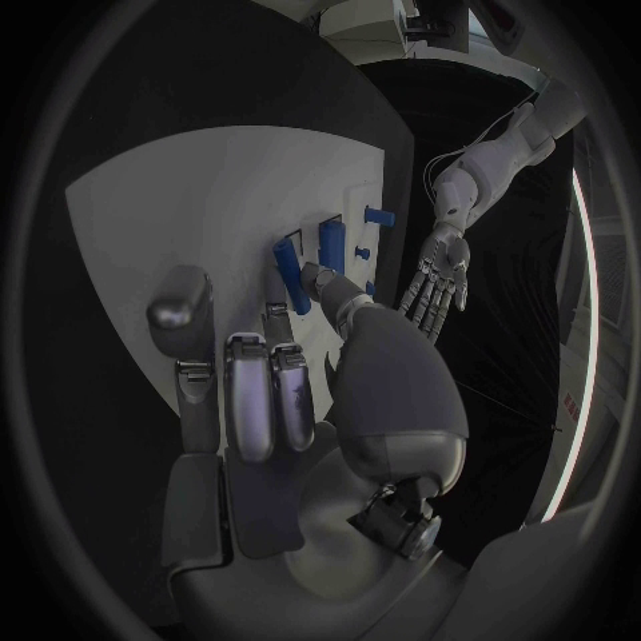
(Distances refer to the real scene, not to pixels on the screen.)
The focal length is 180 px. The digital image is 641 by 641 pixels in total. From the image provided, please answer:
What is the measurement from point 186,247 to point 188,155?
43mm

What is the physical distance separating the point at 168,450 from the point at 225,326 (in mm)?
94

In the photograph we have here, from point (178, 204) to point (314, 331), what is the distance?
171 millimetres

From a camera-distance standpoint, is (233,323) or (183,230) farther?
(233,323)

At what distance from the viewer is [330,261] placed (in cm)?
16.2

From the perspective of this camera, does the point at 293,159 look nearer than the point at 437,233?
Yes

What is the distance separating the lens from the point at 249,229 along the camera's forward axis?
0.114 m

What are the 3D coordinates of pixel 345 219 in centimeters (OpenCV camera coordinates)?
(3.6, -10.2, 21.1)

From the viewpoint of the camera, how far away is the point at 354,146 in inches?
7.51

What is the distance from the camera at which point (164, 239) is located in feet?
0.234

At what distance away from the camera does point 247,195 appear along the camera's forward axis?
10.6 cm

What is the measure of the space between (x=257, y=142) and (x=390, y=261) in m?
0.462

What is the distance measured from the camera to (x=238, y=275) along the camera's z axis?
117 mm

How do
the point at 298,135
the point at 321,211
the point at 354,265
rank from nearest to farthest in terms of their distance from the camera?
the point at 298,135
the point at 321,211
the point at 354,265

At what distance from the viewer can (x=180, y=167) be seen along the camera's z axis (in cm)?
6.7

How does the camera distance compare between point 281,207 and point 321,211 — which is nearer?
point 281,207

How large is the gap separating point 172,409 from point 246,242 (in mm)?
107

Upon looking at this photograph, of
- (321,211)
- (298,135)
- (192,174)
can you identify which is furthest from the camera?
(321,211)

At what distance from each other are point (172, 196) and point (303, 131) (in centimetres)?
11.9

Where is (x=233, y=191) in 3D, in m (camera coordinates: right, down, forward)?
(-0.053, -0.066, 0.097)

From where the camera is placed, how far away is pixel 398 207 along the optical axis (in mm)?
439

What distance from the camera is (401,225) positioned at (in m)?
0.501

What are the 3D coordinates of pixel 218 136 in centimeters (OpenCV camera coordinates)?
(-5.9, -8.9, 7.7)
